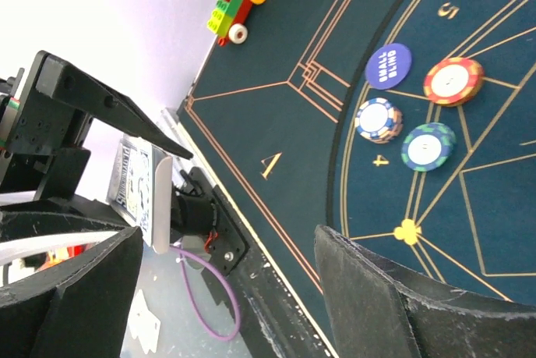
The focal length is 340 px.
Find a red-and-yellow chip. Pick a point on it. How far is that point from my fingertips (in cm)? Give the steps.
Where the fingertips would meet: at (224, 251), depth ~ 14.8 cm
Red-and-yellow chip: at (453, 79), depth ~ 28.7 cm
Forward = object depth - fingertip depth = 28.7 - 14.8 = 13.9 cm
Right of the fingertips ~ 19.4 cm
Down from the fingertips ~ -12.2 cm
Distance = sqrt(forward**2 + right**2 + down**2) = sqrt(13.9**2 + 19.4**2 + (-12.2)**2) = 26.8 cm
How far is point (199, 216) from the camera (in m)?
0.524
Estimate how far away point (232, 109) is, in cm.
55.7
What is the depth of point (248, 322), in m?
0.478
